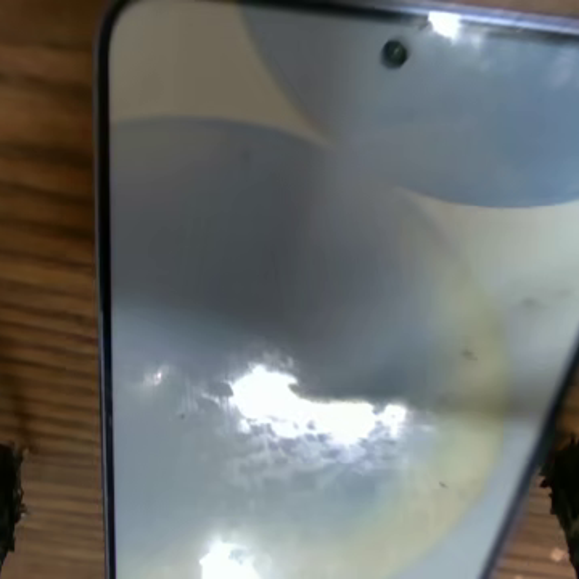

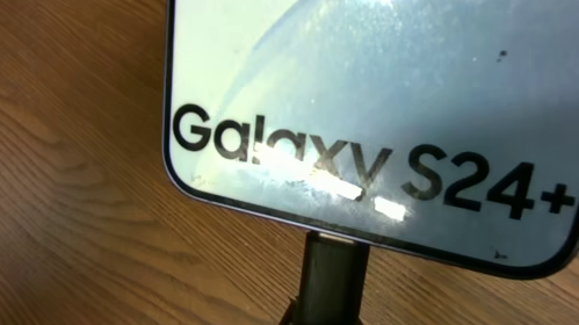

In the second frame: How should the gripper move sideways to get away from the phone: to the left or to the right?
left
